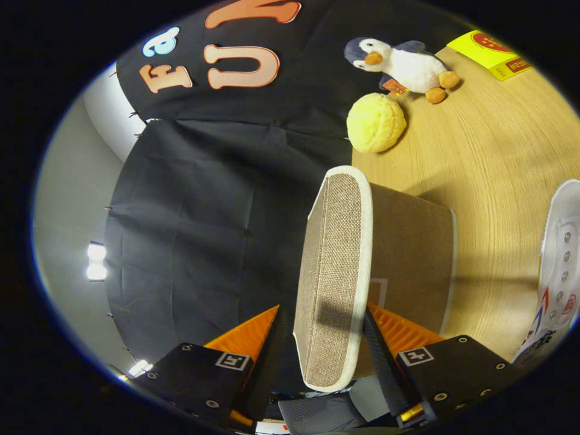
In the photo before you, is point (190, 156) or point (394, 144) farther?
point (190, 156)

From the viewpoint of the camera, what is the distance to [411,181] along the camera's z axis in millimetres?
333

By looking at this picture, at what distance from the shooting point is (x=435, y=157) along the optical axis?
0.27m

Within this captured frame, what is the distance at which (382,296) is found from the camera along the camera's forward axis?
0.16m

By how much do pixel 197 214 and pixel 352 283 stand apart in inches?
39.53

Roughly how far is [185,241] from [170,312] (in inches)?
19.60

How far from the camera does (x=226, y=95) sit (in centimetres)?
77.4

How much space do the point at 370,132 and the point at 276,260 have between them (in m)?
0.77

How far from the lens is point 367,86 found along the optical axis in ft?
1.81

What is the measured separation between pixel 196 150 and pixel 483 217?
1.25 metres

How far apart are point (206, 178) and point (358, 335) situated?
1.07m

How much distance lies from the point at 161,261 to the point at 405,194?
1173mm

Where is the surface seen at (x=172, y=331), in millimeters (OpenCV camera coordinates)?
(-755, 758, 845)

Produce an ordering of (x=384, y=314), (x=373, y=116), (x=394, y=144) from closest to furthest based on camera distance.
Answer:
(x=384, y=314)
(x=373, y=116)
(x=394, y=144)

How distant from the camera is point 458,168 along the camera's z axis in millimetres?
215

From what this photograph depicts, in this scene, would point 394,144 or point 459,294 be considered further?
point 394,144

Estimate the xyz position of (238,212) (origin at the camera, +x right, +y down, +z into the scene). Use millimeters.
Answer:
(-258, -31, 976)

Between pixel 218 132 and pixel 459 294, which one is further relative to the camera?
pixel 218 132

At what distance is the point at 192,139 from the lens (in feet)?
3.33

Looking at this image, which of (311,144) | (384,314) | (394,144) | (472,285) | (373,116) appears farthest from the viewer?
(311,144)

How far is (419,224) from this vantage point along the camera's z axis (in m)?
0.19

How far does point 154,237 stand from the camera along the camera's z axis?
3.097ft

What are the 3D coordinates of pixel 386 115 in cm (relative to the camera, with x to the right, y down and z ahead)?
(18.7, -24.6, 32.3)
